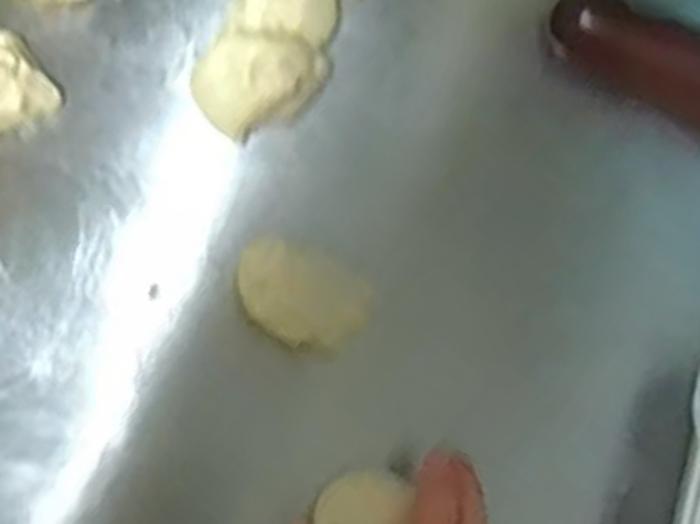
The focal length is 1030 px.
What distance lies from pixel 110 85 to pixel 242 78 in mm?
81

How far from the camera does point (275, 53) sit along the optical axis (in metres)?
0.519

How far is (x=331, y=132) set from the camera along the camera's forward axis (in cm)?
86.7

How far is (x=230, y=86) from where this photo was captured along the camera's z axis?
0.523m

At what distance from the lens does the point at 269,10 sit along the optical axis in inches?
21.19

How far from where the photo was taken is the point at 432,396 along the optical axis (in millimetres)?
865

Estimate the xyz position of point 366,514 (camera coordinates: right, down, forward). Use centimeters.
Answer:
(0.6, 11.9, 49.5)

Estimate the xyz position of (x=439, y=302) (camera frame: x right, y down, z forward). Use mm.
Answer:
(68, 32, 851)

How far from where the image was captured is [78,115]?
0.548 meters

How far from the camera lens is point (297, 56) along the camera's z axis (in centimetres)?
52.4

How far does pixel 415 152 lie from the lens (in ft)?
2.777

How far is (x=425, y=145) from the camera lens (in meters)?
0.832

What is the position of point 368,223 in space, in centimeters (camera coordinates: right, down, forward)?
(1.3, -3.3, 87.6)
